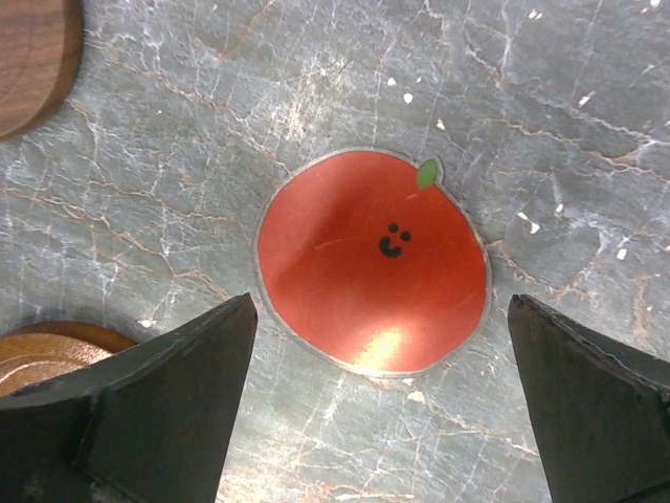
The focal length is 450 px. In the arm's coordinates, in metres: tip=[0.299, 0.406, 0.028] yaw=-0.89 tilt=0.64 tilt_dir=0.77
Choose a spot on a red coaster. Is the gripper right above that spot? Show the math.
Red coaster: pixel (373, 264)
Going straight down, the gripper lands at: (383, 288)
Offset right in the picture ~ -0.004 m
Offset up in the picture ~ 0.009 m
Picture right, in the arm's axes = (cos(yaw), sin(yaw)) = (cos(-0.89), sin(-0.89)) = (0.629, -0.777)
Picture up, in the arm's axes = (-sin(yaw), cos(yaw)) = (0.777, 0.629)
Move = offset right * picture right + offset up * picture up = -0.004 * (0.629, -0.777) + 0.009 * (0.777, 0.629) = (0.004, 0.009) m
Goal = tip + move = (0.299, 0.406) + (0.004, 0.009) = (0.303, 0.415) m
Length of the move = sqrt(0.004**2 + 0.009**2) = 0.010 m
Lined up (within 0.02 m)? 0.010 < 0.02, so yes
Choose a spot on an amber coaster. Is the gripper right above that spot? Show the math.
Amber coaster: pixel (49, 348)
Going straight down, the gripper lands at: (383, 288)
Offset right in the picture ~ -0.128 m
Offset up in the picture ~ -0.025 m
Picture right, in the arm's axes = (cos(yaw), sin(yaw)) = (cos(-0.89), sin(-0.89)) = (0.629, -0.777)
Picture up, in the arm's axes = (-sin(yaw), cos(yaw)) = (0.777, 0.629)
Move = offset right * picture right + offset up * picture up = -0.128 * (0.629, -0.777) + (-0.025) * (0.777, 0.629) = (-0.100, 0.084) m
Goal = tip + move = (0.299, 0.406) + (-0.100, 0.084) = (0.199, 0.490) m
Length of the move = sqrt((-0.100)**2 + 0.084**2) = 0.131 m
Lined up (within 0.02 m)? 0.131 >= 0.02, so no
